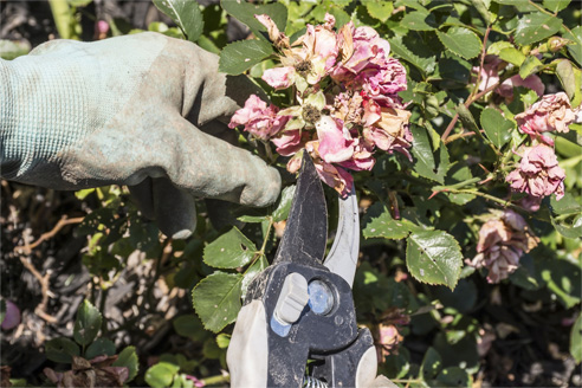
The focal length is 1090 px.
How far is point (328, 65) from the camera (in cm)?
48.4
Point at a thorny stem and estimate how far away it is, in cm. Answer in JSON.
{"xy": [482, 62], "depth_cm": 53.8}
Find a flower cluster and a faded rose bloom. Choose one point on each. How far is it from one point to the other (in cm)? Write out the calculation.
Flower cluster: pixel (331, 99), depth ≈ 50.2 cm
Faded rose bloom: pixel (306, 58), depth ≈ 48.9 cm
Difference in the image plane ≈ 2.1 cm
Depth difference = 50.2 - 48.9 = 1.3 cm
Straight-line distance = √(difference in the image plane² + depth difference²) = √(2.1² + 1.3²) = 2.5 cm
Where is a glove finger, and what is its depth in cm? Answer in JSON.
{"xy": [215, 167], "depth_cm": 51.1}
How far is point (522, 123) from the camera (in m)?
0.524
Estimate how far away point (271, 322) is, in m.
0.455
